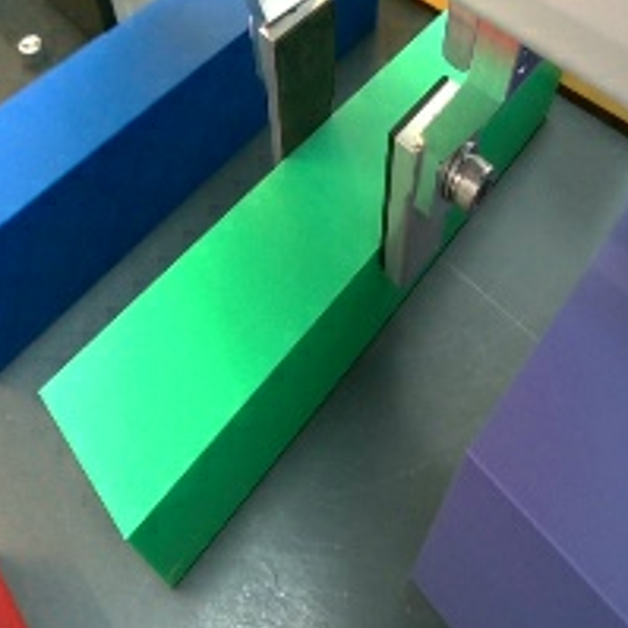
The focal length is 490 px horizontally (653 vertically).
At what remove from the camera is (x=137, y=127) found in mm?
160

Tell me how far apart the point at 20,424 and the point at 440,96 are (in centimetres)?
14.5

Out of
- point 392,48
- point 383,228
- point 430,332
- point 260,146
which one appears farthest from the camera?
point 392,48

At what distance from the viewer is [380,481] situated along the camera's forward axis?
5.67 inches

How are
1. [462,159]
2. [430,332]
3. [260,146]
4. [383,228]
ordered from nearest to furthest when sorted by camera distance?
[462,159] → [383,228] → [430,332] → [260,146]

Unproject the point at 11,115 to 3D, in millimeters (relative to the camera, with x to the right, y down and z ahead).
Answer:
(-98, -48, 159)

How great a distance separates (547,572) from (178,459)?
81mm

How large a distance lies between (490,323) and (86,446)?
0.126 meters

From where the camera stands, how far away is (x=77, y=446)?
128mm

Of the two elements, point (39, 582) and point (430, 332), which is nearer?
point (39, 582)

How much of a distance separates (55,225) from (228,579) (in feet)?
0.313

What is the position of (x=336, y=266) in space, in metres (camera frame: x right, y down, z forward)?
(0.006, -0.010, 0.136)

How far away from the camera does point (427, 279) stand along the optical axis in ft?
0.570

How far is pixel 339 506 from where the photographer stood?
141 mm

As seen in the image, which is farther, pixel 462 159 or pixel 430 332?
pixel 430 332

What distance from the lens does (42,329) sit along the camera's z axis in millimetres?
167

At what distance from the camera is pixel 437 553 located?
110mm

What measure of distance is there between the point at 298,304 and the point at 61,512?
83 mm

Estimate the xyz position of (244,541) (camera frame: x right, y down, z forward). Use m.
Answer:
(-0.019, 0.047, 0.138)

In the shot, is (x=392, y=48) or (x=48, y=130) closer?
(x=48, y=130)

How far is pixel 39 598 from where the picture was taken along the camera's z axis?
0.435 feet

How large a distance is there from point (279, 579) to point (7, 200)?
0.112 meters

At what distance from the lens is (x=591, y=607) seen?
0.072 metres
